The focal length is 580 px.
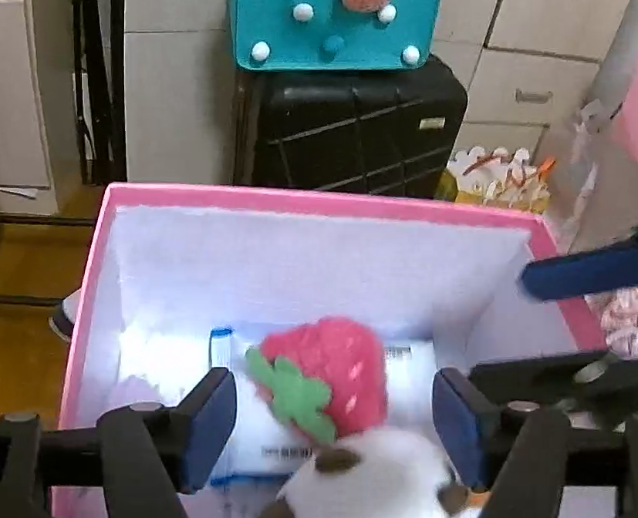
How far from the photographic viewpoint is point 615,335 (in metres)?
0.342

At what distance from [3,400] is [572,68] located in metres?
1.364

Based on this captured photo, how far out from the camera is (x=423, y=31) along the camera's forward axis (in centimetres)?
80.4

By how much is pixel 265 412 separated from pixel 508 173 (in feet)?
3.656

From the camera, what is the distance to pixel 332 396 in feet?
0.795

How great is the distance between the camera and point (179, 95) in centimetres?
98.5

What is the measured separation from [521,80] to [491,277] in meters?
1.022

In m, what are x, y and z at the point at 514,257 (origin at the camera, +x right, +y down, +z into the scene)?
(0.099, -0.001, 0.281)

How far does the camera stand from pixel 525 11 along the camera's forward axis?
1.028 m

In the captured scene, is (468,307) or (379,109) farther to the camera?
(379,109)

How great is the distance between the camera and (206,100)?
3.303ft

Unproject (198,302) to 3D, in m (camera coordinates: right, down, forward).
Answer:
(-0.061, 0.022, 0.286)

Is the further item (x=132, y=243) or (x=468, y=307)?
(x=468, y=307)

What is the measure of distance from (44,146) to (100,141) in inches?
6.25

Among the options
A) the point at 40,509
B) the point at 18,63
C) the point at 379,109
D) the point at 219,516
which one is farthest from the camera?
the point at 18,63

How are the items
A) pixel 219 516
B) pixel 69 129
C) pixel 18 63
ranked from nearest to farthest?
pixel 219 516 < pixel 18 63 < pixel 69 129

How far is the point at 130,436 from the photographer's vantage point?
96mm

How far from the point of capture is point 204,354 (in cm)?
30.3

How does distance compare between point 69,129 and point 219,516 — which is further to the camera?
point 69,129

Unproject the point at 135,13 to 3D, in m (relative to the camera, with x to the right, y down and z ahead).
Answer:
(-0.300, -0.397, 0.844)

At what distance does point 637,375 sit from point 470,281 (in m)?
0.160

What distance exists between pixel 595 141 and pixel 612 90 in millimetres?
128

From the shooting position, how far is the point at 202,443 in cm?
11.4
